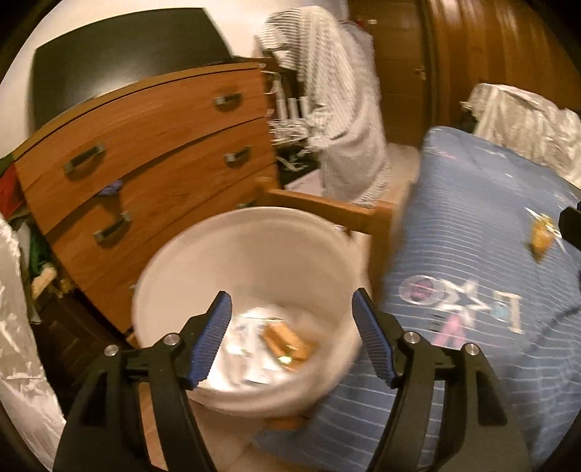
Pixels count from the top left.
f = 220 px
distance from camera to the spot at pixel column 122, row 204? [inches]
16.1 inches.
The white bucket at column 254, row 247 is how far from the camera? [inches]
13.0 inches.
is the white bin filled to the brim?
no, it's mostly empty
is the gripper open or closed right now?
it's open
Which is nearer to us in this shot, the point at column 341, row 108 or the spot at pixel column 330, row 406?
The spot at pixel column 330, row 406.
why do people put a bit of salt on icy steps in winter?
salt lowers the freezing point of water, so the ice melts and the steps get less slippery.
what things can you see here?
there's a white bin with a few things in it, a wooden dresser with dark handles, a blue patterned rug, a wooden chair and some light-coloured cloth.
